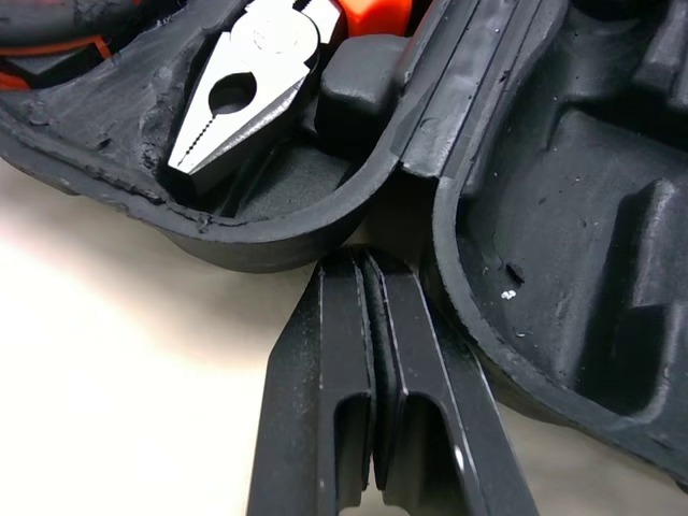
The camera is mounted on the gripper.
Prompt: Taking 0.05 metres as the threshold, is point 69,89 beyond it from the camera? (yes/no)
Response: yes

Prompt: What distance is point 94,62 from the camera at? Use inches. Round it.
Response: approximately 4 inches

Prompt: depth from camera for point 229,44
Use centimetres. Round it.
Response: approximately 9 centimetres

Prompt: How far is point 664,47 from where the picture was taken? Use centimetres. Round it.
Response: approximately 10 centimetres

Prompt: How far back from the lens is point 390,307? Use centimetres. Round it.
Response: approximately 7 centimetres

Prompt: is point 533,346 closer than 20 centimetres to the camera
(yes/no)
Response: yes

